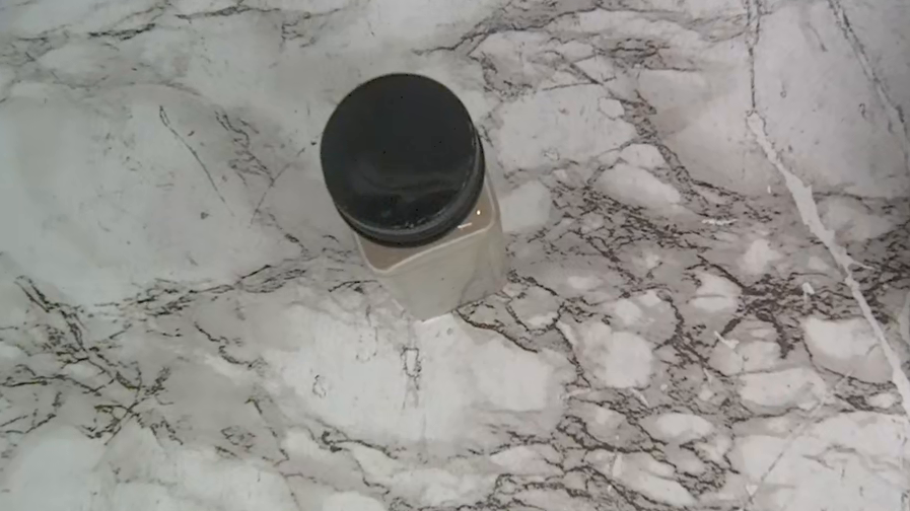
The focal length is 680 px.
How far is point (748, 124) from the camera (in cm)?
28.6
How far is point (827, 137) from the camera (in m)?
0.284
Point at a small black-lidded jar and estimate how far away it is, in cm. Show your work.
Location: (401, 151)
Endpoints: (346, 223), (485, 162)
Size in pixels = √((485 − 346)² + (223 − 162)²) = 152 px
Physical size ≈ 3.9 cm
Distance from the camera = focal length × physical size / size in pixels = 680 × 3.9 / 152 = 17.4 cm
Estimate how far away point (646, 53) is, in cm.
29.5
